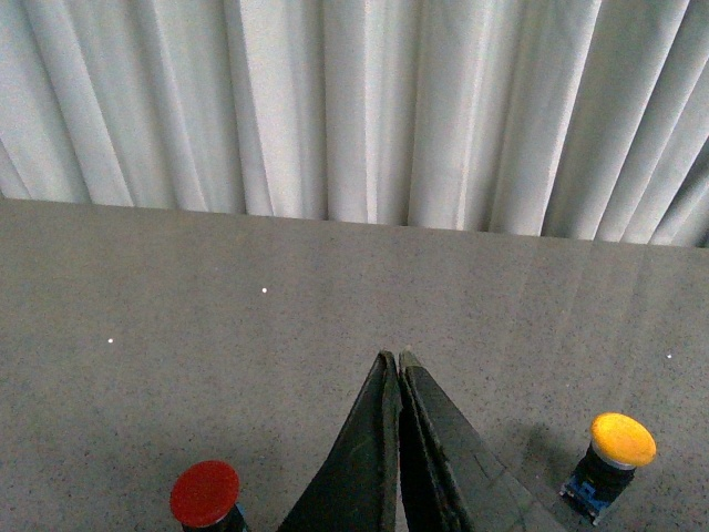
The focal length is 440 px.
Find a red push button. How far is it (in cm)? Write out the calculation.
Location: (205, 492)
Opposite edges: (171, 495), (237, 495)
Span in the image = 237 − 171 = 66 px
Actual span ≈ 3.4 cm
Depth = focal length × actual span ÷ span in the image = 440 × 3.4 ÷ 66 = 22.7 cm
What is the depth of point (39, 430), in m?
0.369
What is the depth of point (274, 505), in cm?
31.2
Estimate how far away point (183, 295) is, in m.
0.546
